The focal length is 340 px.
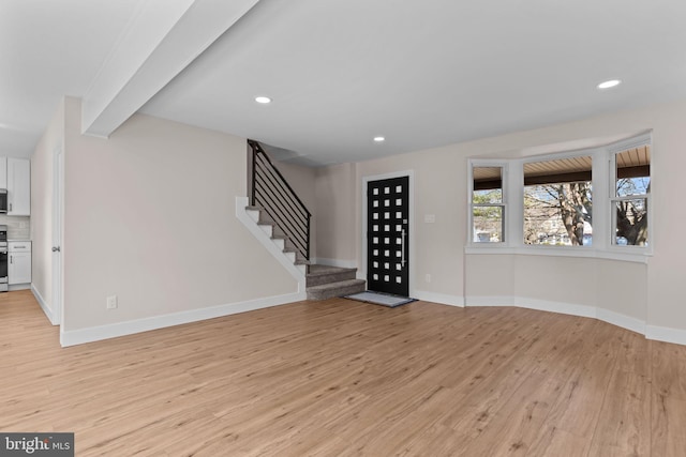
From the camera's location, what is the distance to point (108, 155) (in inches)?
139

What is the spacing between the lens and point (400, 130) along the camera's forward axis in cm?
431

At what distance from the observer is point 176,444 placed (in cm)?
178

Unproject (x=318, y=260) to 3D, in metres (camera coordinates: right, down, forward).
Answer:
(-0.50, 0.67, 6.98)

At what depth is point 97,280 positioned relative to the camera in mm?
3457

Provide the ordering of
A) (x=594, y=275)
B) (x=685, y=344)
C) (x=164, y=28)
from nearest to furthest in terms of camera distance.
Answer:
(x=164, y=28)
(x=685, y=344)
(x=594, y=275)

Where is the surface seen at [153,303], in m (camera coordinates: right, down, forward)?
(-2.15, 0.85, 3.83)

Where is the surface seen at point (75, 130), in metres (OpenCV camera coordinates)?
(-2.64, -0.97, 3.33)

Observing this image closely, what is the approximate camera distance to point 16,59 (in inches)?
104

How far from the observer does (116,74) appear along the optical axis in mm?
2502

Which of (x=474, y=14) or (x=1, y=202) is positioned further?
(x=1, y=202)

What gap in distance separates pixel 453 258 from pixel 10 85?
5.42 m

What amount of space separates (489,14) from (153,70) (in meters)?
2.13

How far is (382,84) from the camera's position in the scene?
2.97 meters

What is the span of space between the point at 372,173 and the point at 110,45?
170 inches

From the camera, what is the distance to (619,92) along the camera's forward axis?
3176 millimetres

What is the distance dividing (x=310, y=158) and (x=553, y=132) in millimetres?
3713

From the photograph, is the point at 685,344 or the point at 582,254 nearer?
the point at 685,344

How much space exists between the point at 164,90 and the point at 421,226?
395 centimetres

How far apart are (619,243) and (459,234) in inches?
73.6

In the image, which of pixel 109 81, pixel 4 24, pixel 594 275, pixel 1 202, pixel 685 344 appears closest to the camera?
pixel 4 24

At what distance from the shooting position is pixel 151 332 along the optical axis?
370 cm
